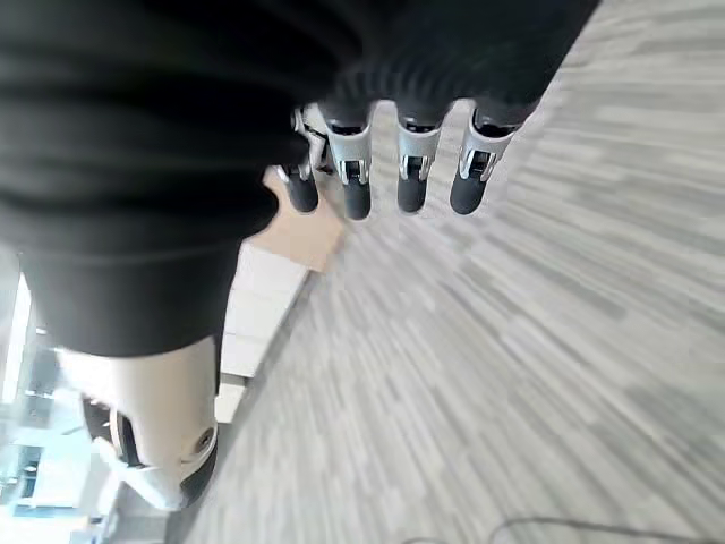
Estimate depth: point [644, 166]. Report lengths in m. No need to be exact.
Depth: 0.77 m.

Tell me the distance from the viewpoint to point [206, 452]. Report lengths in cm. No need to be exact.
It's 10 cm away.

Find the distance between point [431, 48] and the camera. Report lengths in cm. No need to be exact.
Depth: 6 cm.

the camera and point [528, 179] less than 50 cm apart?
No.

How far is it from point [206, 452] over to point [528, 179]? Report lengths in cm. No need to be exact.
The distance is about 113 cm.

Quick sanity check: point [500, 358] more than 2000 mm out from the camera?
No.

